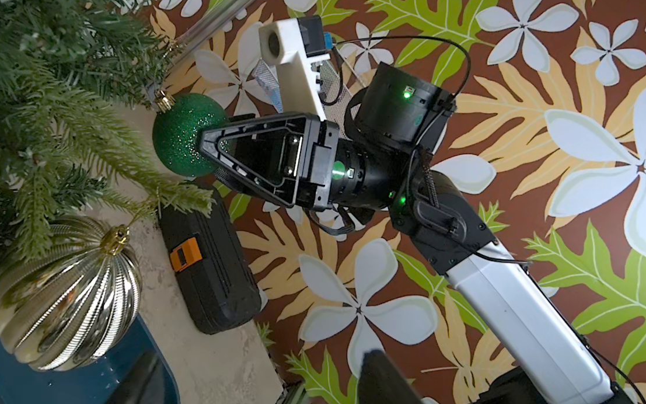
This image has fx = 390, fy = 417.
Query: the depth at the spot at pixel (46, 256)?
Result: 17.8cm
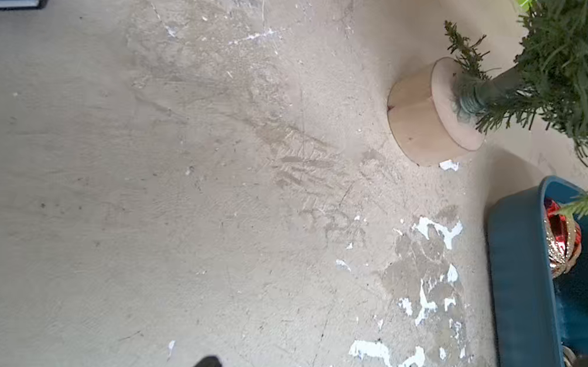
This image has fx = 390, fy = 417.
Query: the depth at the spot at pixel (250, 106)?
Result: 25.0cm
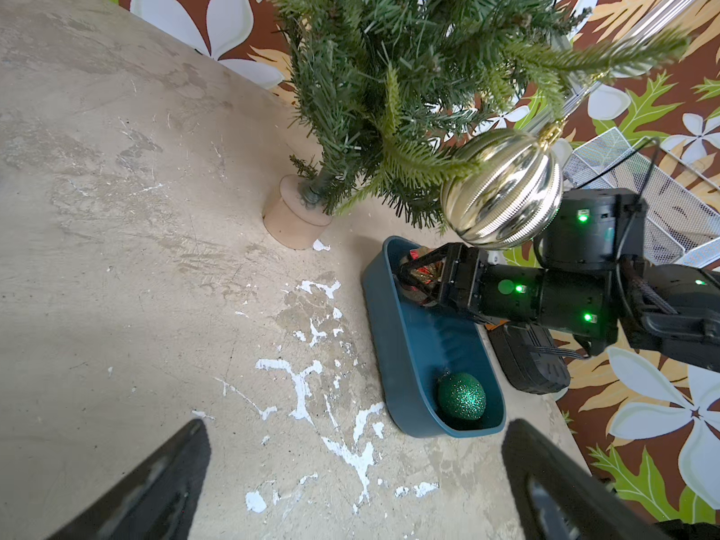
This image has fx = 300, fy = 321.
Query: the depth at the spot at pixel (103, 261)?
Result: 24.0cm
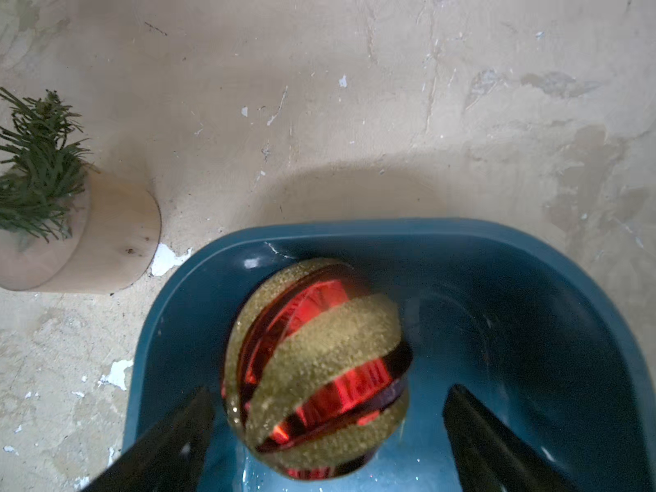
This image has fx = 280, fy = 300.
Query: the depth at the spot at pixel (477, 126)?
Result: 16.4cm
